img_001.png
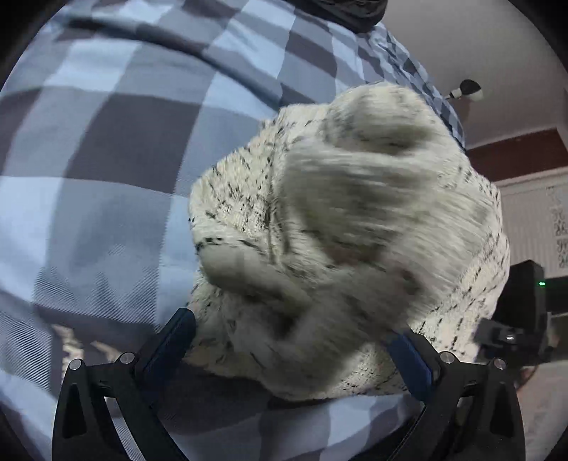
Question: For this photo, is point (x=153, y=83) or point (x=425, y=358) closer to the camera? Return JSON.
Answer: {"answer": "point (x=425, y=358)"}

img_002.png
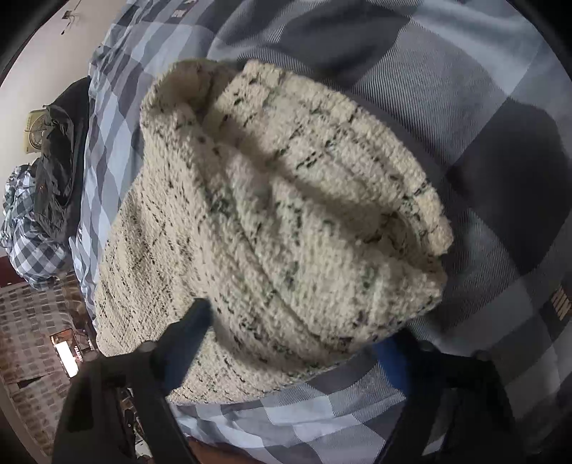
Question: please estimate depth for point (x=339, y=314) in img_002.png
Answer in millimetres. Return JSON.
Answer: {"answer_mm": 87}

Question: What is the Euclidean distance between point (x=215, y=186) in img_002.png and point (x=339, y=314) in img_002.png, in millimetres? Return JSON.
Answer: {"answer_mm": 82}

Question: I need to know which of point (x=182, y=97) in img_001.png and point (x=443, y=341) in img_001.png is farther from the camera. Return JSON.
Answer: {"answer": "point (x=182, y=97) in img_001.png"}

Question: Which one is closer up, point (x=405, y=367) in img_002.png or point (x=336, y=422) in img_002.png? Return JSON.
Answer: {"answer": "point (x=405, y=367) in img_002.png"}

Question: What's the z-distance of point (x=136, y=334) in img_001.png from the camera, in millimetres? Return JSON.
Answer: {"answer_mm": 91}

